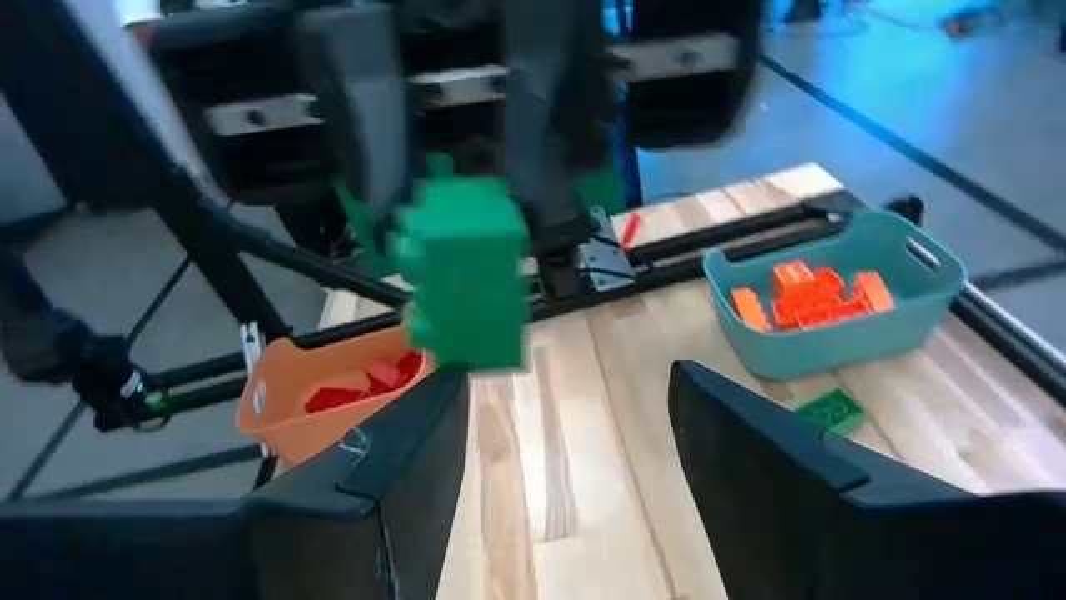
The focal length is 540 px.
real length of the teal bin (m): 0.216
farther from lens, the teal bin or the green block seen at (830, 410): teal bin
